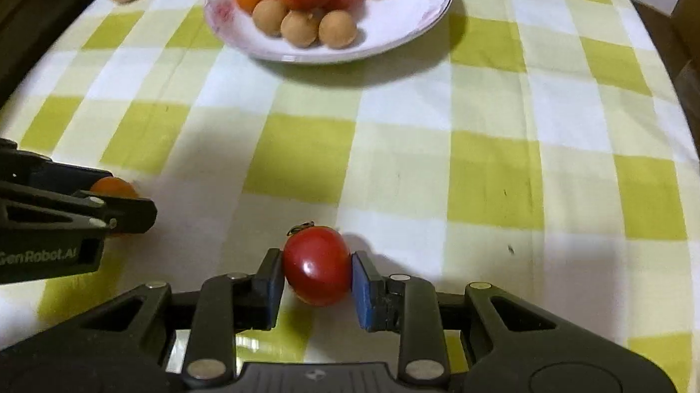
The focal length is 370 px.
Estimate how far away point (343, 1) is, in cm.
24.0
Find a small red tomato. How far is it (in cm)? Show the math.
Pixel: (318, 268)
Opposite edges: (317, 226), (317, 305)
Apparent size = 305 - 226 = 79 px
Physical size ~ 2.9 cm
Distance from the camera = focal length * physical size / apparent size = 370 * 2.9 / 79 = 13.6 cm
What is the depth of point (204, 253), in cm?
18.7
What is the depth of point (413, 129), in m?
0.207
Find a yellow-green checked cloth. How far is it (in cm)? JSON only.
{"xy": [517, 149], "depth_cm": 19.0}
